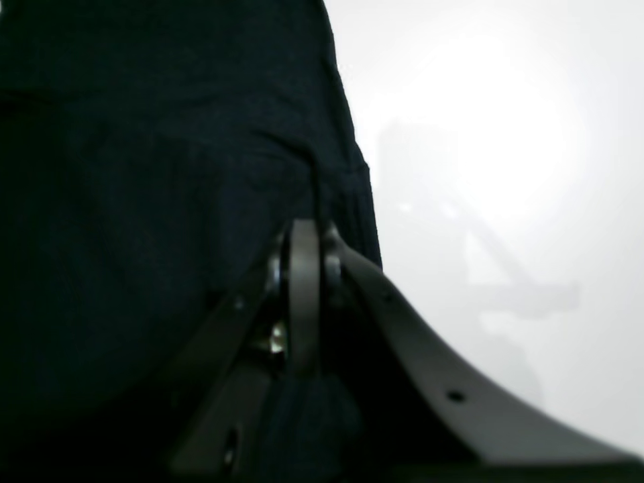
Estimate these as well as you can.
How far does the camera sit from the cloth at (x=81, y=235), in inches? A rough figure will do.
Roughly 7in from the viewpoint.
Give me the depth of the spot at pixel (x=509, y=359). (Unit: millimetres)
I'd estimate 194mm.
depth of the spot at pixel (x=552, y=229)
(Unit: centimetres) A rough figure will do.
About 20cm from the camera.
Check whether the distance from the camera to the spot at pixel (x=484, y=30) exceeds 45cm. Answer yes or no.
no
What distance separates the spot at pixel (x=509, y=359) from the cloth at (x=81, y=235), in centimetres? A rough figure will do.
Somewhere around 23cm.
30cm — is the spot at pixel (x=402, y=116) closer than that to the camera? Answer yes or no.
yes
